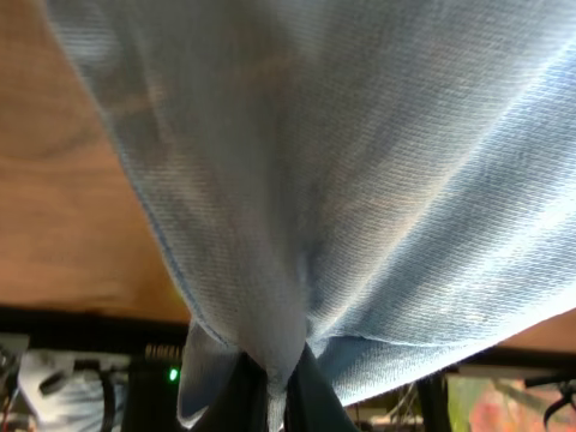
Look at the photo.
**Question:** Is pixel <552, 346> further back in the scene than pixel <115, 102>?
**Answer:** yes

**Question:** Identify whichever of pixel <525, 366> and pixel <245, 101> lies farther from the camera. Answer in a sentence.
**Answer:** Of pixel <525, 366> and pixel <245, 101>, the camera is farther from pixel <525, 366>.

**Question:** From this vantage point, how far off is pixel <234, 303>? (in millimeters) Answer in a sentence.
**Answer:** Looking through the camera, pixel <234, 303> is about 98 millimetres away.

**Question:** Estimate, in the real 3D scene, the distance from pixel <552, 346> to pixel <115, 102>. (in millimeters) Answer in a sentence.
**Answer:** The estimated distance from pixel <115, 102> to pixel <552, 346> is 439 millimetres.

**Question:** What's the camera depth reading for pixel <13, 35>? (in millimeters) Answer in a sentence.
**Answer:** In this image, the depth of pixel <13, 35> is roughly 95 millimetres.

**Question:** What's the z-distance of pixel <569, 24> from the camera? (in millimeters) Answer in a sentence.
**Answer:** The range from the camera to pixel <569, 24> is 96 millimetres.

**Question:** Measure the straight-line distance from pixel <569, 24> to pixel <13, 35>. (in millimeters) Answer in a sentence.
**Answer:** The distance separating pixel <569, 24> and pixel <13, 35> is roughly 137 millimetres.

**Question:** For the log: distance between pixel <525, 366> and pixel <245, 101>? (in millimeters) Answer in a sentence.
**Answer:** The segment joining pixel <525, 366> and pixel <245, 101> has a length of 441 millimetres.

